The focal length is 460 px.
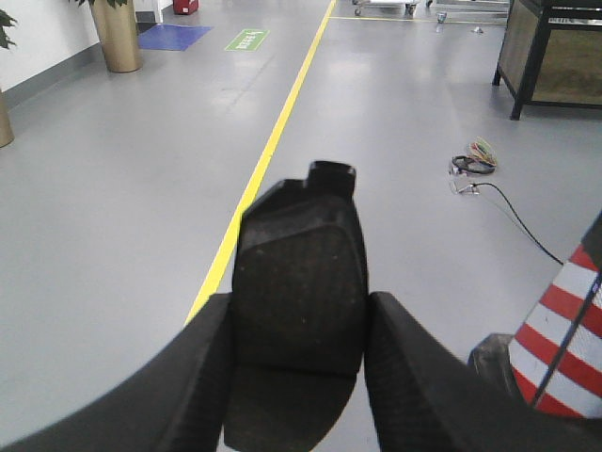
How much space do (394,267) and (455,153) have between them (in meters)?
0.99

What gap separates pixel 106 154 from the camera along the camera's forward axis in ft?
7.76

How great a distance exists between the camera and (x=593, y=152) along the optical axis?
7.888ft

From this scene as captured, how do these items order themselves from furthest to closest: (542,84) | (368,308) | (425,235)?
(542,84), (425,235), (368,308)

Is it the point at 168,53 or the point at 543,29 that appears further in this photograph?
the point at 168,53

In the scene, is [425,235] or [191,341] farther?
[425,235]

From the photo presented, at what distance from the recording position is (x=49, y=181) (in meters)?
2.15

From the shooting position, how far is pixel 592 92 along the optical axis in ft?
8.51

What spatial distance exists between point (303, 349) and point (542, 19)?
2.82 meters

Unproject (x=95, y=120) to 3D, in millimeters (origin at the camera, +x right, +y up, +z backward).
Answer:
(-1192, 536, -2727)

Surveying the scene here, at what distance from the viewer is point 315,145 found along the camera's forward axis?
96.66 inches

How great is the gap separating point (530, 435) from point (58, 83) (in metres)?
3.74

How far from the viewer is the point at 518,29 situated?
2775 mm

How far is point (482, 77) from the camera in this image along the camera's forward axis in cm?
334.3

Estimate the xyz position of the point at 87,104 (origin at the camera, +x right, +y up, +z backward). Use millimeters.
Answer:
(-1331, 678, -2939)

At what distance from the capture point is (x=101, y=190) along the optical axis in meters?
2.07

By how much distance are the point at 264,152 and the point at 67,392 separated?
57.06 inches

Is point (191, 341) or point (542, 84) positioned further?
point (542, 84)

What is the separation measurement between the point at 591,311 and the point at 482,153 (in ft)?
4.67

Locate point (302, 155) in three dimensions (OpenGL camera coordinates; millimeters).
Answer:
(12, 284, -2355)

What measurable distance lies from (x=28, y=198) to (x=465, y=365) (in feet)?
7.50

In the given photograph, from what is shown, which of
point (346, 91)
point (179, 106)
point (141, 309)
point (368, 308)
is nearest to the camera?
point (368, 308)

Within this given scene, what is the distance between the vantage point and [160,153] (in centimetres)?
236.8
